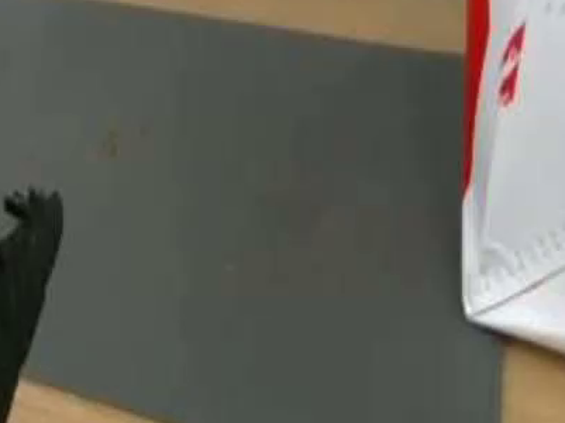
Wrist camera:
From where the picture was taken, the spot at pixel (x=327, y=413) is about 0.221 m away.
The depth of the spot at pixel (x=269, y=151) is 0.381 m.
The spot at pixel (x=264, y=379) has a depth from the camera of 0.234 m.
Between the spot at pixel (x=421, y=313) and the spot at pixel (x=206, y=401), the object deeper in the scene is the spot at pixel (x=421, y=313).
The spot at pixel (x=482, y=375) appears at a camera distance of 0.236 m.
